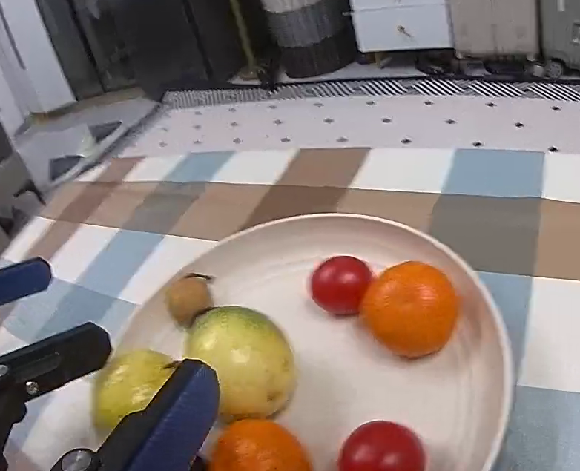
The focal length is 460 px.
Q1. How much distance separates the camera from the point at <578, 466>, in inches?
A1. The depth is 5.1 in.

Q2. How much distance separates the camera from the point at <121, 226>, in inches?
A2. The depth is 15.0 in.

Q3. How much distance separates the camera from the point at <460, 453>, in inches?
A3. The depth is 5.8 in.

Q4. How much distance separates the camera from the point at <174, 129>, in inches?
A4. The depth is 70.1 in.

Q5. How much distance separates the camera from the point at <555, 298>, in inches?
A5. The depth is 7.5 in.

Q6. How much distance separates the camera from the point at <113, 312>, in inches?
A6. The depth is 11.7 in.

